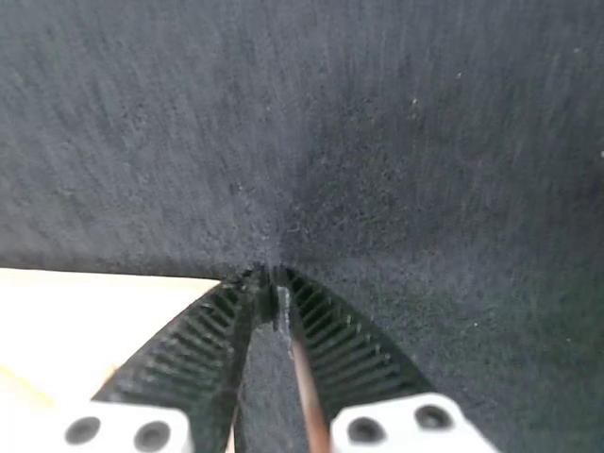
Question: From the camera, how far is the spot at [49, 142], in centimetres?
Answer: Approx. 12.4 cm.

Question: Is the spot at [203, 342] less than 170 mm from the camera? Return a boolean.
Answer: True

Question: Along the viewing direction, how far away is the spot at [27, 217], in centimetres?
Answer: Approx. 13.4 cm.

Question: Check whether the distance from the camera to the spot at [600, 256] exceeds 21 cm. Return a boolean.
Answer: False

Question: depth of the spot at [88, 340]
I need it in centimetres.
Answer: Approx. 14.7 cm.

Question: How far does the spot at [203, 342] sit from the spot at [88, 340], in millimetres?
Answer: Approx. 72 mm.

